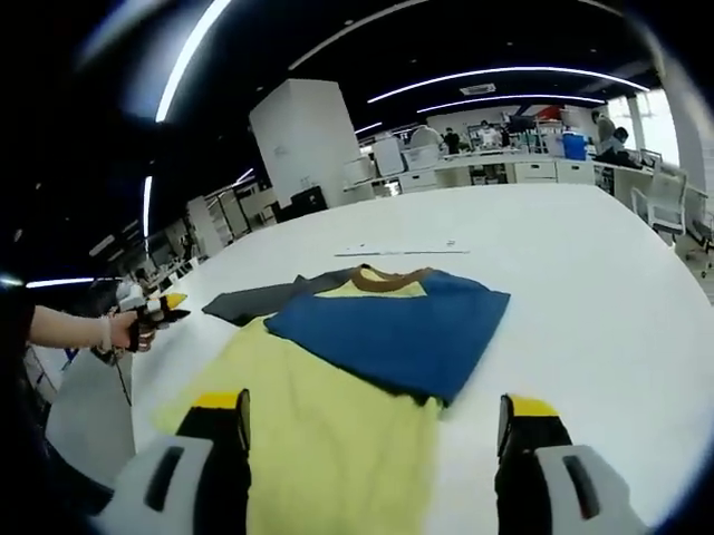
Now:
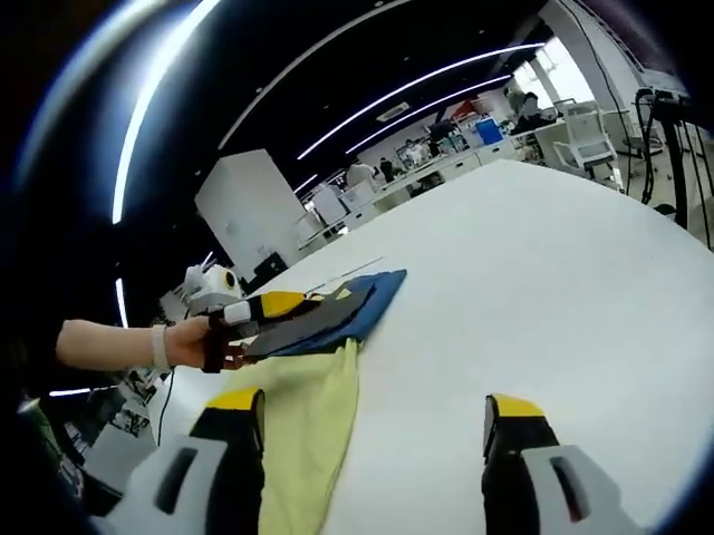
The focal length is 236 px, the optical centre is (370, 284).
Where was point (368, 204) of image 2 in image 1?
[429, 169]
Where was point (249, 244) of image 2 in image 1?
[293, 171]
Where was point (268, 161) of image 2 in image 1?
[337, 94]
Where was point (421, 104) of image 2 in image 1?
[507, 91]
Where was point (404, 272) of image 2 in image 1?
[510, 299]
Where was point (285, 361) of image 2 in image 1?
[313, 367]
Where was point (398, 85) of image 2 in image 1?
[492, 65]
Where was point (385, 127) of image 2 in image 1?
[464, 101]
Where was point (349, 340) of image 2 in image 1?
[435, 398]
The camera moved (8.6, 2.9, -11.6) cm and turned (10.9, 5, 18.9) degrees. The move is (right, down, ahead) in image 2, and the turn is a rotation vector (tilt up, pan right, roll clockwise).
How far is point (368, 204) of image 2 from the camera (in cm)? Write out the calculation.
In image 1: (429, 169)
Lens distortion: too large to triangulate
Depth by eye ~ 231.2 cm
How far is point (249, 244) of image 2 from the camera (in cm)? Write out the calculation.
In image 1: (293, 171)
Lens distortion: too large to triangulate
Depth by eye ~ 287.8 cm
